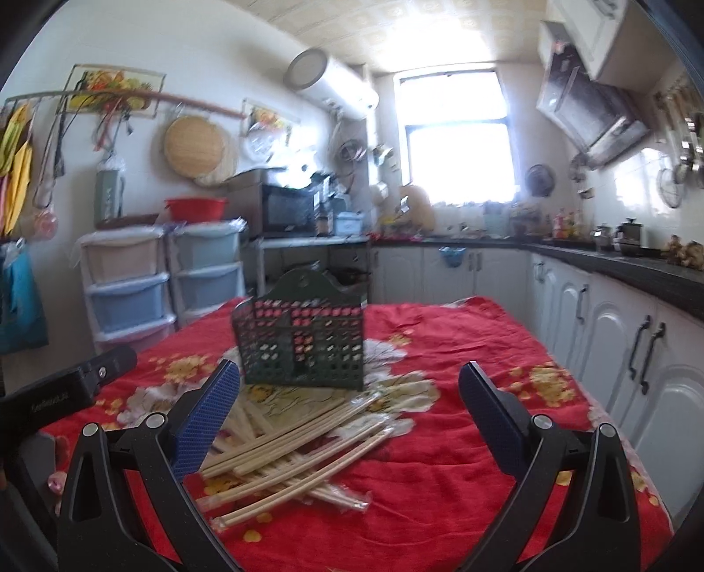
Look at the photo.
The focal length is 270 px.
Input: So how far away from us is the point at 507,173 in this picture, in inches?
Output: Approximately 81.8 inches.
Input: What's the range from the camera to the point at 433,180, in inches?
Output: Somewhere near 96.6 inches.
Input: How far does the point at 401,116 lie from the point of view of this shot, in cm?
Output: 243.3 centimeters.
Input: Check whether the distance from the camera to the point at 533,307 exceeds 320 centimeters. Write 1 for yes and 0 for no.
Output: 0
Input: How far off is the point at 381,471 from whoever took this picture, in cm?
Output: Its depth is about 20.2 centimeters.
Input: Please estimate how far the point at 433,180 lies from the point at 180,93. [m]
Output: About 2.315 meters, straight-line.
